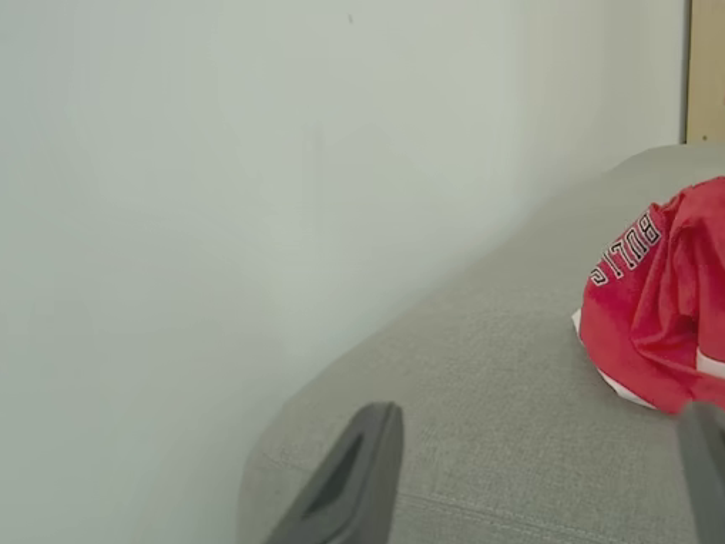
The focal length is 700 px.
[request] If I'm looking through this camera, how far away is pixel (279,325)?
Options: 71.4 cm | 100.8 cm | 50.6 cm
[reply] 71.4 cm
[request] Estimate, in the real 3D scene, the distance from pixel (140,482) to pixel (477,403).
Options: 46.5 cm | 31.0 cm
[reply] 31.0 cm
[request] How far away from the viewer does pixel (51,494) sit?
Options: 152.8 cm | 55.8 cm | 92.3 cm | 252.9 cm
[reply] 55.8 cm
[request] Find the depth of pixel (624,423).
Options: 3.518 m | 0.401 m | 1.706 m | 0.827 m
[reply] 0.401 m
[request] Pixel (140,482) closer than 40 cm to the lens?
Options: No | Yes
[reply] No
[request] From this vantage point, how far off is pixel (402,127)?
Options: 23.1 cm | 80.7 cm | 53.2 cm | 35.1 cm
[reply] 80.7 cm
